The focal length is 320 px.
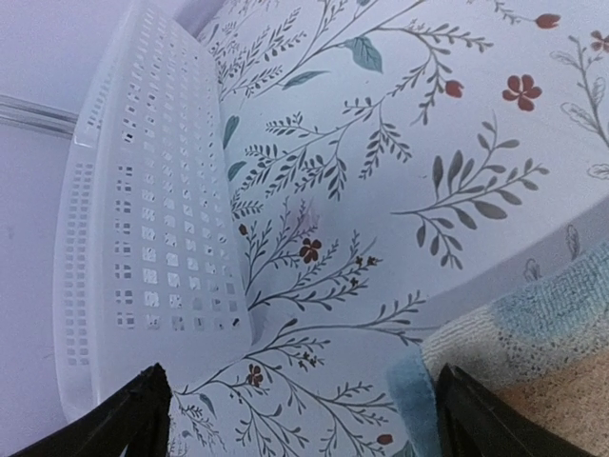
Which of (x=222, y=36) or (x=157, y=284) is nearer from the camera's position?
(x=157, y=284)

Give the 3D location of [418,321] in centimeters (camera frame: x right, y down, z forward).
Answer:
(4.8, 4.0, 12.4)

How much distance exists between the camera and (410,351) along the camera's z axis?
12.4 cm

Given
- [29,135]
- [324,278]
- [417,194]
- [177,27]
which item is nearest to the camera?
[417,194]

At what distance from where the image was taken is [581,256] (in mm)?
81

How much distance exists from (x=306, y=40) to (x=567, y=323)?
216mm

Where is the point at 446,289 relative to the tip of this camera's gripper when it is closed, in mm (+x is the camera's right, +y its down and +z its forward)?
(57, -26, 24)

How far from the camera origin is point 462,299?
0.369 feet

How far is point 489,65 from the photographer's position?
0.370ft

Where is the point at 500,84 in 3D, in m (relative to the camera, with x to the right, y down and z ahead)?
(0.083, -0.058, 0.109)

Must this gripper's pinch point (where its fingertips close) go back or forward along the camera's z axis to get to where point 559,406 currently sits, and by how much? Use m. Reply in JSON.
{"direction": "back", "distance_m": 0.020}

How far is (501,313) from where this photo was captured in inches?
3.53

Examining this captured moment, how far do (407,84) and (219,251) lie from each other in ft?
0.451

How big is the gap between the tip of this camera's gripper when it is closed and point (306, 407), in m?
0.079

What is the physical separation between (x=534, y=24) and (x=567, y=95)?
38 mm

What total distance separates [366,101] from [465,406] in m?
0.143

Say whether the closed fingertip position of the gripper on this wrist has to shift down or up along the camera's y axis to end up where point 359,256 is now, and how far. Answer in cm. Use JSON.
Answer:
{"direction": "up", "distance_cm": 3.7}

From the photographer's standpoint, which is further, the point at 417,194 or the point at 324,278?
the point at 324,278

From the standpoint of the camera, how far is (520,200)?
10.2cm

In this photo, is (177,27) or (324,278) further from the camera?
(177,27)

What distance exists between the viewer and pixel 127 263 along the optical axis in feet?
0.403

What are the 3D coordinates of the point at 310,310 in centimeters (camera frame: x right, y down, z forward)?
(0.5, 4.5, 16.5)

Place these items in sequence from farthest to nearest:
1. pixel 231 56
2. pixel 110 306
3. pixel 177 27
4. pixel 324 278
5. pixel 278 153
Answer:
pixel 231 56
pixel 177 27
pixel 278 153
pixel 324 278
pixel 110 306

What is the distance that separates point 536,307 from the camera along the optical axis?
0.272ft

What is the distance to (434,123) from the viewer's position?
130mm

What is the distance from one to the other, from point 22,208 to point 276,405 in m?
0.425
